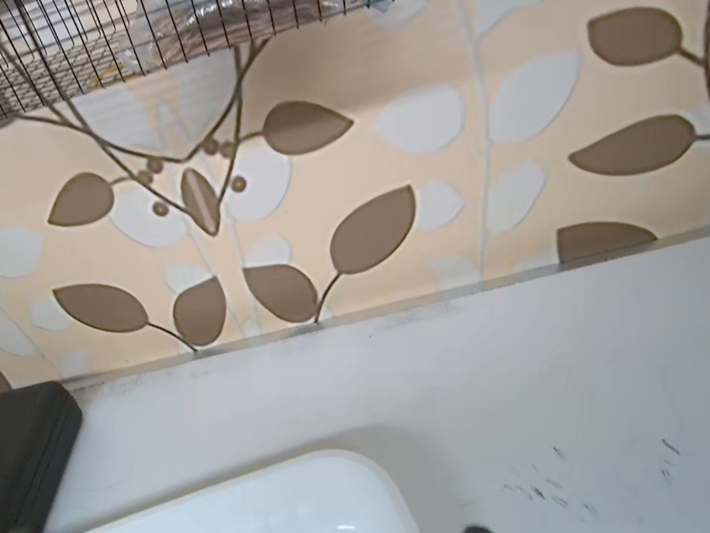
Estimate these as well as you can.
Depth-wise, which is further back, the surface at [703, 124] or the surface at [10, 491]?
the surface at [703, 124]
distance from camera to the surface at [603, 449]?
410 millimetres
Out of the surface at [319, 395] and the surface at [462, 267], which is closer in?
the surface at [319, 395]
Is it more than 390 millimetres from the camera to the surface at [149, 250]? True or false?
true
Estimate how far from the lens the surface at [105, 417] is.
512 millimetres
